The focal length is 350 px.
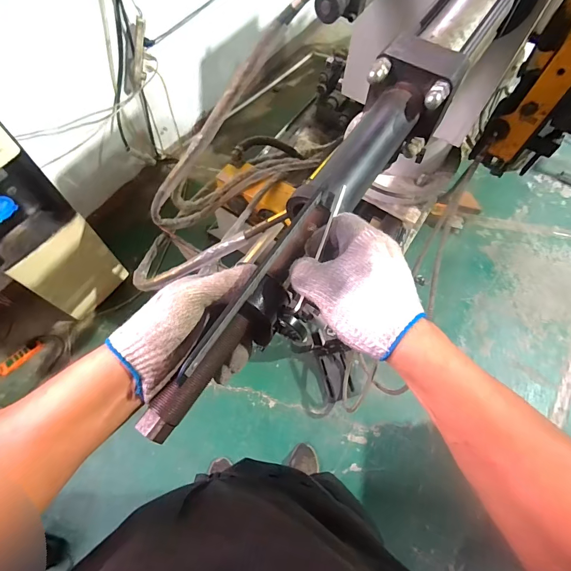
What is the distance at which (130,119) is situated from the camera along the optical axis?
1545 mm

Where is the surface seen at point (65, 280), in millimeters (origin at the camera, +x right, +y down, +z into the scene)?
(-837, -21, 1319)

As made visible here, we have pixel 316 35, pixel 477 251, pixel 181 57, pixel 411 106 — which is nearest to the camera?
pixel 411 106

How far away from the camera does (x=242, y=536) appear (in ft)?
0.97

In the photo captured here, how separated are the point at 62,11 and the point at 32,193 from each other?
1.993 feet

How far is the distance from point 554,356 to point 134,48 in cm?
223.8

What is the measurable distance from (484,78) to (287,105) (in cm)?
177.4

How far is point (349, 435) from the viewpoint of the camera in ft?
4.70

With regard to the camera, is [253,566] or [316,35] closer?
[253,566]

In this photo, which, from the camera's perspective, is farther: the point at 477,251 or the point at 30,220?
the point at 477,251

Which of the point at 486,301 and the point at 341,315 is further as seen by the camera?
the point at 486,301

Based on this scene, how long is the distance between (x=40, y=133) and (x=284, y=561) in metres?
1.53

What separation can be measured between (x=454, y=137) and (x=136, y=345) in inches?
34.55

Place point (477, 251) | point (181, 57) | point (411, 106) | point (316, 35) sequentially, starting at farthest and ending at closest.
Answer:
point (316, 35)
point (477, 251)
point (181, 57)
point (411, 106)

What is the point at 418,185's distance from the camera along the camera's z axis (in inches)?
43.89

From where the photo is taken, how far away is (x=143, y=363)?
0.928 ft

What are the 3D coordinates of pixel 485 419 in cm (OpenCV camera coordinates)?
(15.7, 10.5, 27.2)

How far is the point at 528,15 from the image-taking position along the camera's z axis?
59.0 centimetres

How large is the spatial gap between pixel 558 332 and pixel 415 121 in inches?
69.43

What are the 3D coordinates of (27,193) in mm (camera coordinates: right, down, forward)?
(-812, -291, 1092)

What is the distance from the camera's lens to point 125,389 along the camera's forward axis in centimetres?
29.1

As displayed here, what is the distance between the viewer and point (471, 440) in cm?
27.9

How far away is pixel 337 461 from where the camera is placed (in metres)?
1.41
